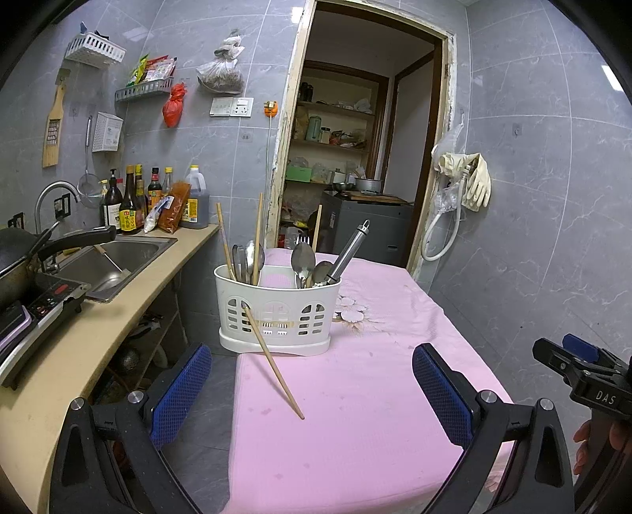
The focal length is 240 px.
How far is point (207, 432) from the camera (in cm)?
79.6
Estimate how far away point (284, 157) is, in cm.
89.5
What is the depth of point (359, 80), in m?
1.702
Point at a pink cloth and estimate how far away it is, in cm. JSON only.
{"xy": [371, 446], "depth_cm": 23.8}
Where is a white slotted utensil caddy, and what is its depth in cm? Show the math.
Pixel: (292, 318)
Edge pixels: (218, 307), (333, 312)
Apparent size = √((333 - 218)² + (312 - 307)²) = 115 px
Real size ≈ 17.3 cm
Depth = focal length × real size / apparent size = 240 × 17.3 / 115 = 36.1 cm
